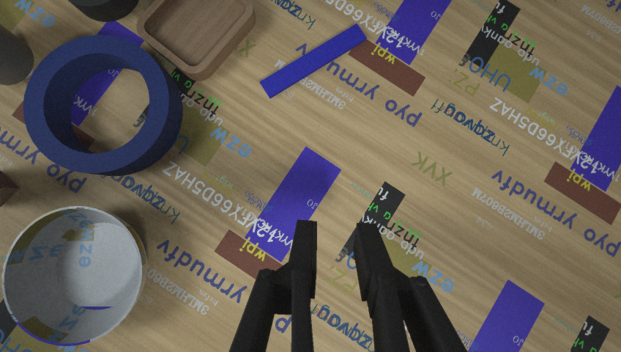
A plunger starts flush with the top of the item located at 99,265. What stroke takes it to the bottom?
2.5 cm.

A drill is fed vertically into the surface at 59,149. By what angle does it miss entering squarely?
0°.

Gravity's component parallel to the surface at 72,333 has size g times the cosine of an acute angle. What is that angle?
21°.

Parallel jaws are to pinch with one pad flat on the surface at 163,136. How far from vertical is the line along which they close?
90°.

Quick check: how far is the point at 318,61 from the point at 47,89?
20.5 cm.

